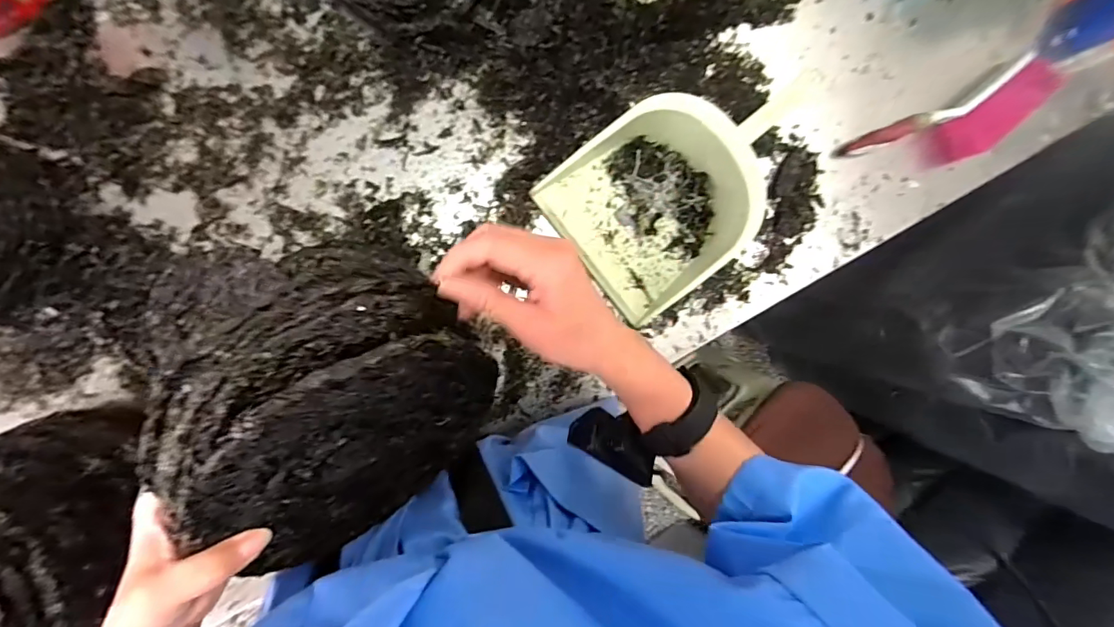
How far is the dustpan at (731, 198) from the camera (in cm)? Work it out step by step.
Edge pixels: (582, 256), (814, 74)
Actual span across the view ≈ 36.1 cm
Span in pixels = √((814 − 582)² + (256 − 74)²) = 295 px
Focal length ≈ 480 px
Depth = focal length × actual span / span in pixels = 480 × 36.1 / 295 = 58.7 cm
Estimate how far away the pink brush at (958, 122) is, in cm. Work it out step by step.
Edge pixels: (839, 156), (1040, 56)
Actual span across the view ≈ 30.9 cm
Span in pixels = √((1040 − 839)² + (156 − 56)²) = 225 px
Depth = focal length × actual span / span in pixels = 480 × 30.9 / 225 = 65.9 cm
